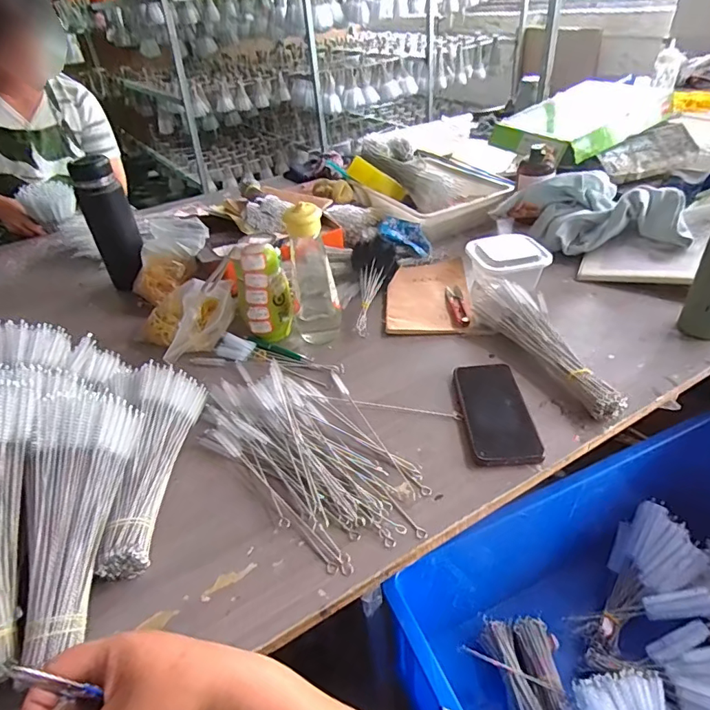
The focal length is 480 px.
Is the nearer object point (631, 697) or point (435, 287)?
point (631, 697)

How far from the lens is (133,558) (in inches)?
17.37

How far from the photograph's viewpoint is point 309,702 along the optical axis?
308 millimetres

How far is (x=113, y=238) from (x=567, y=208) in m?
0.837

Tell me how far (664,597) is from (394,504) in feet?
1.576

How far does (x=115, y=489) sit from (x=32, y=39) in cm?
134.4

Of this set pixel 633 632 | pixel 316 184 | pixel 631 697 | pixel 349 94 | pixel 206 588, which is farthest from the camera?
pixel 349 94

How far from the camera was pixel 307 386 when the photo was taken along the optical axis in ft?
2.139

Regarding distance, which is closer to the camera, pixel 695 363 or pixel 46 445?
pixel 46 445

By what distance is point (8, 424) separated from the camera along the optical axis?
437 millimetres

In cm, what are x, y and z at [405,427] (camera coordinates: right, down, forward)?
(6.1, 8.8, 58.7)

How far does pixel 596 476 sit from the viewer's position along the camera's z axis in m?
0.671

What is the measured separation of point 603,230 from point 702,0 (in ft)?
6.154

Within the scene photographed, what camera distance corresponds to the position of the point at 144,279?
33.85 inches

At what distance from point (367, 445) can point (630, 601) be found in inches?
19.02

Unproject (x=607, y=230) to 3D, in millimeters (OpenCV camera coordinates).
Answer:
(439, -216, 842)

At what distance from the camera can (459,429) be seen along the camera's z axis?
1.890ft

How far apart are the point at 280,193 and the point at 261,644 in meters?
0.923

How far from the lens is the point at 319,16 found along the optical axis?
231.0cm

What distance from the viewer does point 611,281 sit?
0.808 metres

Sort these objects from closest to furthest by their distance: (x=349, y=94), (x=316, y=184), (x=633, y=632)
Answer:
(x=633, y=632) → (x=316, y=184) → (x=349, y=94)

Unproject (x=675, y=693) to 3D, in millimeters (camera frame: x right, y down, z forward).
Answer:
(416, 438, 626)
